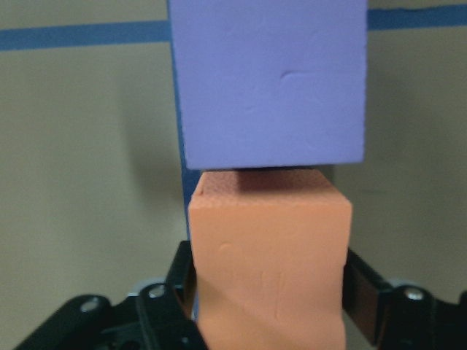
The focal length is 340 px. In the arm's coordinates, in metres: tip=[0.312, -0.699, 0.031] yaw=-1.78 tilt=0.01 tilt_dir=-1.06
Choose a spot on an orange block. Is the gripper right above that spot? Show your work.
Orange block: at (271, 229)
Where the gripper would land: (264, 256)
Offset right in the image ≈ 0.001 m
Offset up in the image ≈ 0.025 m
Image right, in the arm's axes = (cos(yaw), sin(yaw)) = (cos(-1.78), sin(-1.78)) = (-0.208, -0.978)
Image up, in the arm's axes = (-sin(yaw), cos(yaw)) = (0.978, -0.208)
Move = offset right * image right + offset up * image up = 0.001 * (-0.208, -0.978) + 0.025 * (0.978, -0.208) = (0.024, -0.006) m
Goal = tip + move = (0.312, -0.699) + (0.024, -0.006) = (0.336, -0.705) m
Distance to move = sqrt(0.024^2 + (-0.006)^2) = 0.025 m
Lined up (within 0.02 m)? 0.025 >= 0.02, so no
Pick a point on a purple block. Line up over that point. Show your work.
Purple block: at (271, 71)
Where the gripper would land: (264, 256)
Offset right in the image ≈ -0.001 m
Offset up in the image ≈ 0.080 m
Image right, in the arm's axes = (cos(yaw), sin(yaw)) = (cos(-1.78), sin(-1.78)) = (-0.208, -0.978)
Image up, in the arm's axes = (-sin(yaw), cos(yaw)) = (0.978, -0.208)
Move = offset right * image right + offset up * image up = -0.001 * (-0.208, -0.978) + 0.080 * (0.978, -0.208) = (0.078, -0.016) m
Goal = tip + move = (0.312, -0.699) + (0.078, -0.016) = (0.390, -0.715) m
Distance to move = sqrt(0.078^2 + (-0.016)^2) = 0.080 m
Already lined up (within 0.02 m)? 0.080 >= 0.02, so no
